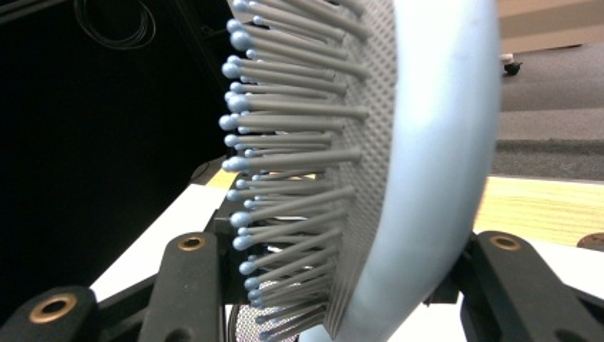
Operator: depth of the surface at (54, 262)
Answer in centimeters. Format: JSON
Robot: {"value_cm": 100.8}
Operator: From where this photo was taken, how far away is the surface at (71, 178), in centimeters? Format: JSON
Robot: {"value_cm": 104.1}
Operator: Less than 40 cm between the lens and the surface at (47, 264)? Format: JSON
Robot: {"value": false}
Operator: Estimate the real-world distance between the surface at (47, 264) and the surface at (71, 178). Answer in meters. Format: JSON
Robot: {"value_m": 0.283}
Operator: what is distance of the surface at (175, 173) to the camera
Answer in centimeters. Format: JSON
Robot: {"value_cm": 136.6}
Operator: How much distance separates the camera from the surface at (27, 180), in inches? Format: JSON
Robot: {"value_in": 37.3}
